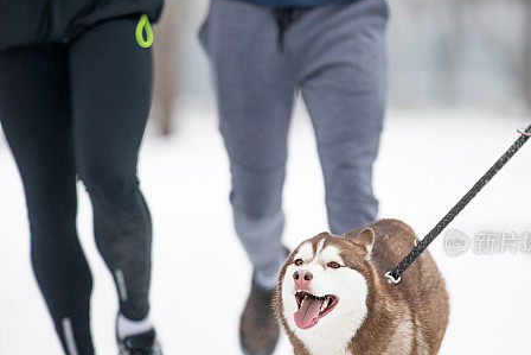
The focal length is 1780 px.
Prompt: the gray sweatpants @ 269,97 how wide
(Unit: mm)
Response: 383 millimeters, roughly.

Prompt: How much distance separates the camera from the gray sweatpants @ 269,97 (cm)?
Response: Its depth is about 411.5 centimeters.

